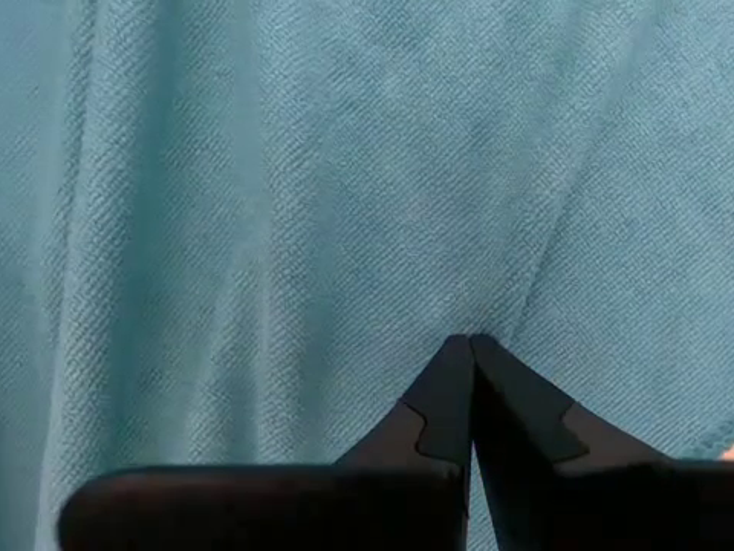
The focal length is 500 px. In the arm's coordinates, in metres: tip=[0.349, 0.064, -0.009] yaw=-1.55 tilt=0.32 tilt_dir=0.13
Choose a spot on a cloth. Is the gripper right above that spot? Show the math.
Cloth: at (476, 323)
Spot straight below the gripper: (478, 362)
Gap right in the picture ≈ -0.001 m
Gap up in the picture ≈ 0.008 m
Picture right, in the arm's axes = (cos(yaw), sin(yaw)) = (cos(-1.55), sin(-1.55)) = (0.021, -1.000)
Picture up, in the arm's axes = (-sin(yaw), cos(yaw)) = (1.000, 0.021)
Move = gap right · picture right + gap up · picture up = -0.001 · (0.021, -1.000) + 0.008 · (1.000, 0.021) = (0.008, 0.001) m
New position = tip + move = (0.349, 0.064) + (0.008, 0.001) = (0.357, 0.065) m
Distance to move = √(0.008² + 0.001²) = 0.008 m
Lined up (within 0.02 m)? 0.008 < 0.02, so yes
